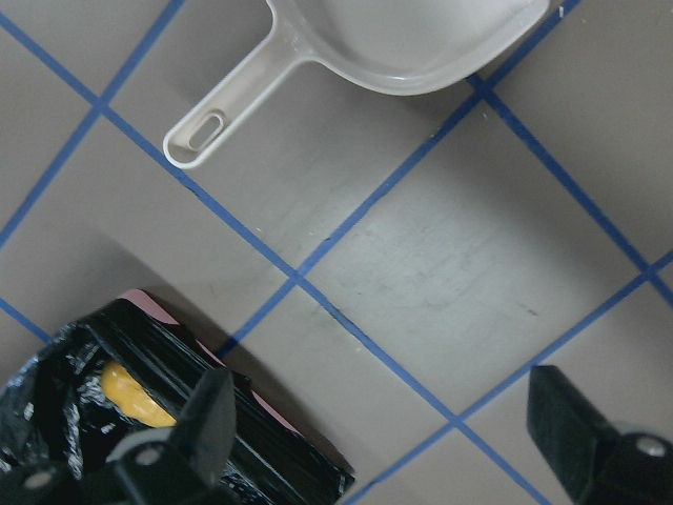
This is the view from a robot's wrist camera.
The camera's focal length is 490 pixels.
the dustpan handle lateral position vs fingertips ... left 10cm
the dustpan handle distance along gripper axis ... 24cm
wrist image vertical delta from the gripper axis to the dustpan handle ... up 11cm
